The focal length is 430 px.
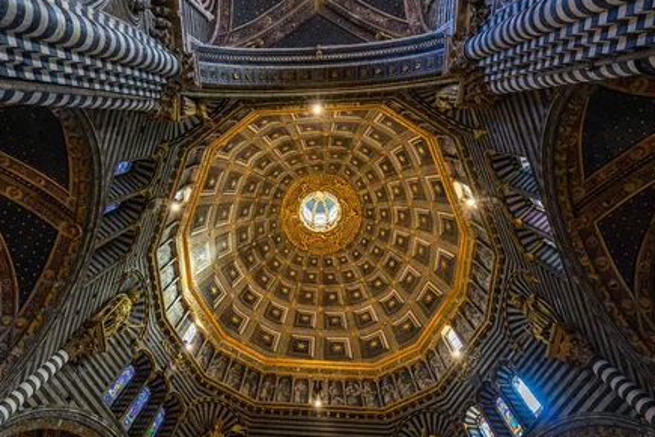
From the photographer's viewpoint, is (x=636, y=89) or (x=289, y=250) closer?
(x=636, y=89)

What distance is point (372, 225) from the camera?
26.8 meters

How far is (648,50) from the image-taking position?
7.89 metres

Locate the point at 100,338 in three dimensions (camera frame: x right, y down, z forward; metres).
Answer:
(-7.38, 3.88, 13.42)

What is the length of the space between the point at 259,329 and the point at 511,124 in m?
17.1

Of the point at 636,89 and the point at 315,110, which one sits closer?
the point at 636,89

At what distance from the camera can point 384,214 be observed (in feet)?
86.6

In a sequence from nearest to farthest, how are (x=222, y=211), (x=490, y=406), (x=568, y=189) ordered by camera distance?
(x=568, y=189), (x=490, y=406), (x=222, y=211)

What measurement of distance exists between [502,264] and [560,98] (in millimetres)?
7946

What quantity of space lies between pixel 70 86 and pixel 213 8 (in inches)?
611

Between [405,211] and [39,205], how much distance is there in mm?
18290

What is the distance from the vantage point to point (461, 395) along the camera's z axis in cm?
1864

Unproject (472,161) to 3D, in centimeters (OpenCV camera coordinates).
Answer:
(533, -206, 1647)

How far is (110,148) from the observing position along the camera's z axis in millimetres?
12481

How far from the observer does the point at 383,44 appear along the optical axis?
17.1 metres

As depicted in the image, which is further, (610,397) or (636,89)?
(610,397)

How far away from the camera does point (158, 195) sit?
53.0 feet

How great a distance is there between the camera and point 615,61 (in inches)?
327

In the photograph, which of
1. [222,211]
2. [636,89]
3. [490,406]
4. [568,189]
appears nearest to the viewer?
[636,89]

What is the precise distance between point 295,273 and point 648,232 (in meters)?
18.4

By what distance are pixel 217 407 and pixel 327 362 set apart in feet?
21.0

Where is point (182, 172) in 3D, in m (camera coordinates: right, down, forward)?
(-5.84, -1.82, 17.20)

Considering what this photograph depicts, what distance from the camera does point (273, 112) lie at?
1803cm
